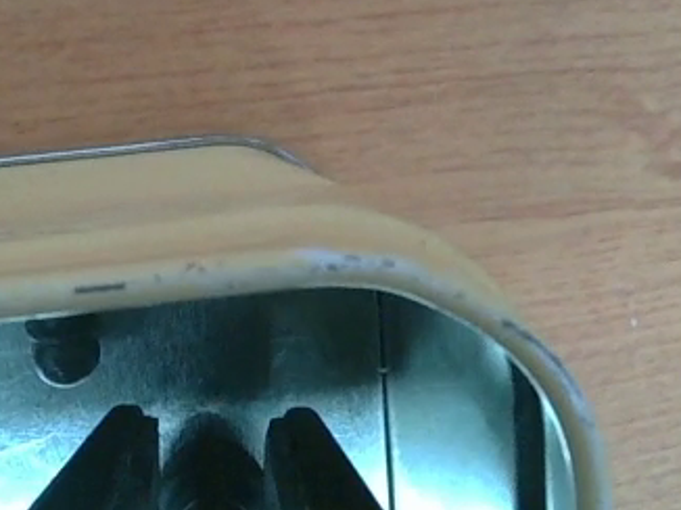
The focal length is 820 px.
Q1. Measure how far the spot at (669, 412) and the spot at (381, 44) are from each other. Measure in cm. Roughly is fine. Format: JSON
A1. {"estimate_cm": 7}

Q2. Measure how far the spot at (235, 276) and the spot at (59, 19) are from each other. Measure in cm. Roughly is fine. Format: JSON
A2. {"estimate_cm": 6}

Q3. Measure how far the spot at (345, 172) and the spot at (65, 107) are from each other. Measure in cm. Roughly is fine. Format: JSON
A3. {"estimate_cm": 4}

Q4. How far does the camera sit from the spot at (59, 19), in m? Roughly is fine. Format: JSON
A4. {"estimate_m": 0.10}

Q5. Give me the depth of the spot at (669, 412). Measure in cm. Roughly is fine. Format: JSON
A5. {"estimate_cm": 13}

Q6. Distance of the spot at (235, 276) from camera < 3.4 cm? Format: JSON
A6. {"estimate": false}

